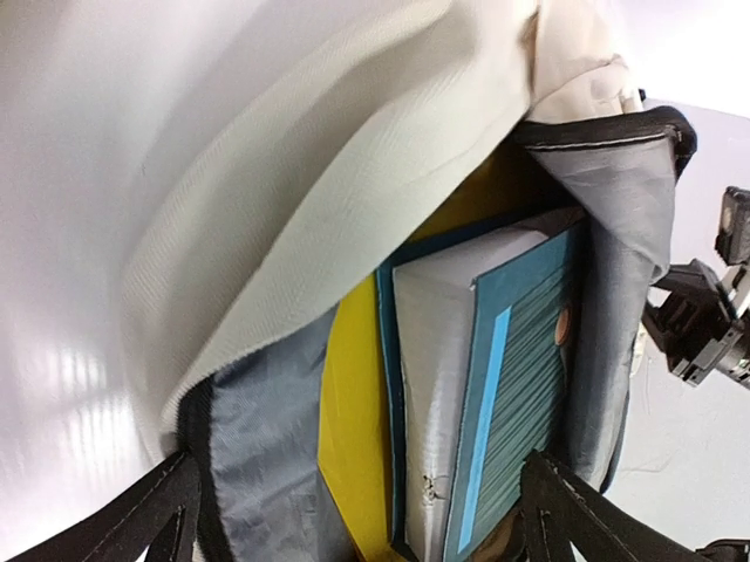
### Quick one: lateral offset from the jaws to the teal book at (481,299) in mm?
Approximately 36 mm right.

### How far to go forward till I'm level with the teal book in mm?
43 mm ahead.

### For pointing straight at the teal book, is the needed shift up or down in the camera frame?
Head up to aim at the teal book.

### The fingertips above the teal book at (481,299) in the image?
No.

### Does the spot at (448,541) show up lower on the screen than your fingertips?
Yes.

